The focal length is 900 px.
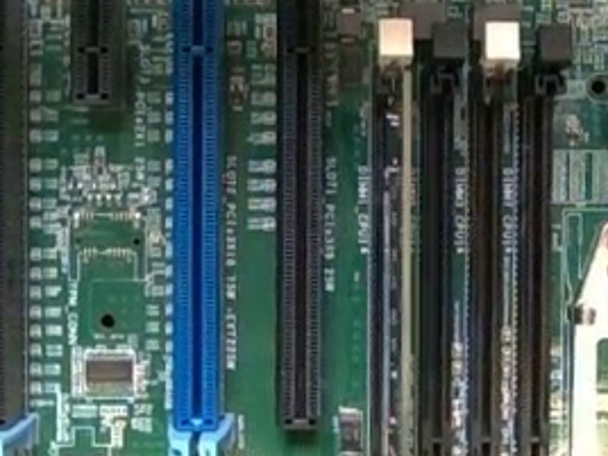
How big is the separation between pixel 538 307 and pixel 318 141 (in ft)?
0.189

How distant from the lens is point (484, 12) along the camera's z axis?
178mm

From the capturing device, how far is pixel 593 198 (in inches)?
7.33

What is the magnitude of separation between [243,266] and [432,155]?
0.149 ft

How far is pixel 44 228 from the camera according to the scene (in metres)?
0.186

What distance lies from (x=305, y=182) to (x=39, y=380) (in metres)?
0.069

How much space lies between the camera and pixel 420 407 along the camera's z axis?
18.7cm

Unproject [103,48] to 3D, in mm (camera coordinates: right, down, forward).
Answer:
(-40, -35, 176)

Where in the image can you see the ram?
(404, 311)

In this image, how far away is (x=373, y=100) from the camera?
18.4cm

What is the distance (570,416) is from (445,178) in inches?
2.24

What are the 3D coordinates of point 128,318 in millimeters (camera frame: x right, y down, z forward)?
(-36, 19, 188)

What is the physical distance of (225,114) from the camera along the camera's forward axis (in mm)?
185

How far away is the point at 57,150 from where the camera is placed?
18.5cm

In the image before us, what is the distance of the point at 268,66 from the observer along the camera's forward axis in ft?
0.607
